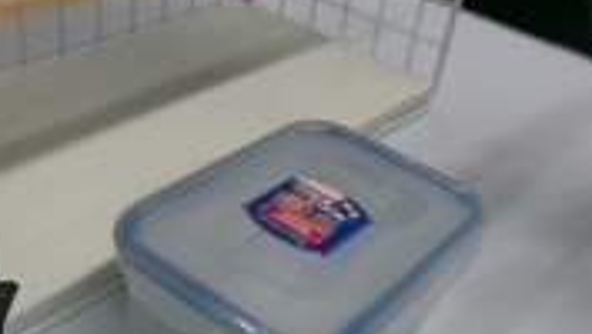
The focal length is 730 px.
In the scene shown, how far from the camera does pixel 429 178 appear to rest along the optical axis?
0.289m

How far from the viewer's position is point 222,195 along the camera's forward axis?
0.841 feet

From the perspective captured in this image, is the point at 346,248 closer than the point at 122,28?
Yes

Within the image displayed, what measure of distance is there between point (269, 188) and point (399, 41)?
0.289 m

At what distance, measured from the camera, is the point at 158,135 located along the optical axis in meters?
0.353

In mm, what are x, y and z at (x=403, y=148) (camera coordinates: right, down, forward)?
(59, -9, 407)

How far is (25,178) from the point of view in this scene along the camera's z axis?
1.012ft

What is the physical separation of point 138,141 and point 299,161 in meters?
0.098

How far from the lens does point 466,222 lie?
10.52 inches

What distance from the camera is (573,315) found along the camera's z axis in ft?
1.005

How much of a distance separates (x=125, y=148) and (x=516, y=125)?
0.241 m

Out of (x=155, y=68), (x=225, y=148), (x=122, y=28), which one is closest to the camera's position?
(x=225, y=148)

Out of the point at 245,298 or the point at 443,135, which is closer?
the point at 245,298

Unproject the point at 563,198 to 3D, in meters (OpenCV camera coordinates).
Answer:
(0.141, 0.017, 0.386)

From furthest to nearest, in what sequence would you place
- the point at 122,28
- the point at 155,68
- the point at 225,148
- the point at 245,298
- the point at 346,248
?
the point at 122,28, the point at 155,68, the point at 225,148, the point at 346,248, the point at 245,298

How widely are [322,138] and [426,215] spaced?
5.9 cm

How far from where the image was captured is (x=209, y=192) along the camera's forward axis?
258 millimetres

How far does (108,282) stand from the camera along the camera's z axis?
277 mm

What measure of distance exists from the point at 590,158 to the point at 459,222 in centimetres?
19.8

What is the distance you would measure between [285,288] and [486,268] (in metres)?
0.137

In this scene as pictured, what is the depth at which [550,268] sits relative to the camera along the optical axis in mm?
331

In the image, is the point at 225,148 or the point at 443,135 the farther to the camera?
the point at 443,135

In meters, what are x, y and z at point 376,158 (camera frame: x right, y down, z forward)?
(0.032, -0.003, 0.296)
